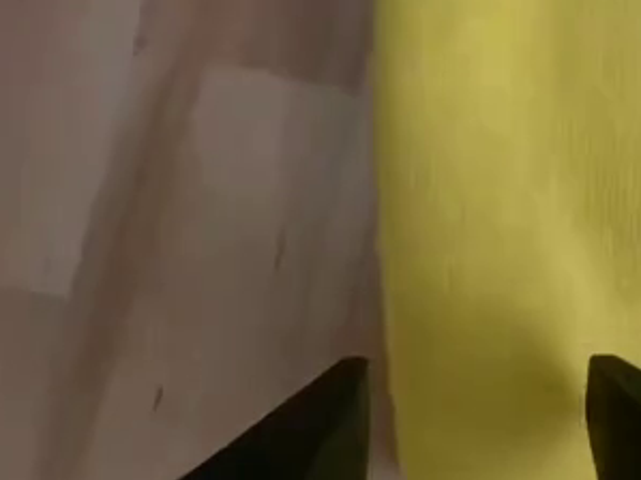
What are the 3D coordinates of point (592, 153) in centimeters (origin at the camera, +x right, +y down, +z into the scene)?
(5.0, -1.6, 12.4)

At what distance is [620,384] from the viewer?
0.087m

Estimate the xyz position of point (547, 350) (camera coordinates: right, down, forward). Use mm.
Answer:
(41, 20, 120)

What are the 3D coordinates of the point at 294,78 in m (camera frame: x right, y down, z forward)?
(-0.004, -0.030, 0.134)

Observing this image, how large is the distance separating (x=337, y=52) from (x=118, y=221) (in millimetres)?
52

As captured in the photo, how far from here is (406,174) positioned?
0.123m

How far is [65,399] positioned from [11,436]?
0.012m

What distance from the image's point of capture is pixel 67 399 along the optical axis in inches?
5.30

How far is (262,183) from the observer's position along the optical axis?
5.26 inches

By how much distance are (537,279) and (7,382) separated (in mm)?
99

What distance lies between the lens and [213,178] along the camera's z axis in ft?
0.441

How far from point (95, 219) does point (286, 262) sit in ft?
0.119

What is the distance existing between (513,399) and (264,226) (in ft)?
0.184

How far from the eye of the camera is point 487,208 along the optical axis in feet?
0.398

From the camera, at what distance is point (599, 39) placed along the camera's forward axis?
0.126 m

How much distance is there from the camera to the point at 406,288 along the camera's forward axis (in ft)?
0.404

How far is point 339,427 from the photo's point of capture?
8.1cm
